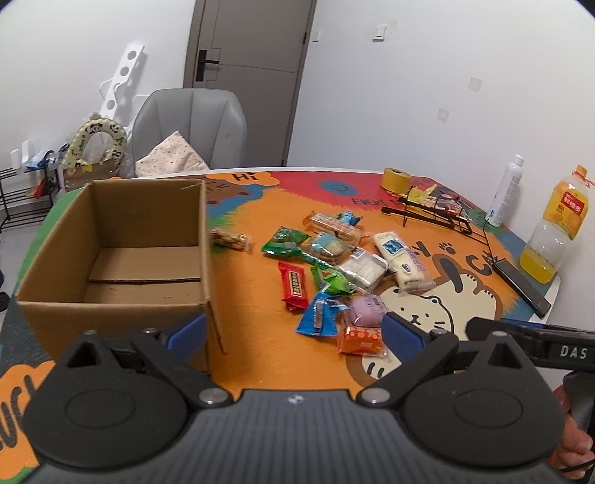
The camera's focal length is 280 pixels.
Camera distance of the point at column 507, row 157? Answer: 691 mm
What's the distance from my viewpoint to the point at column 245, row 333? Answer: 270 mm
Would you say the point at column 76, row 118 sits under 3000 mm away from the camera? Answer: Yes
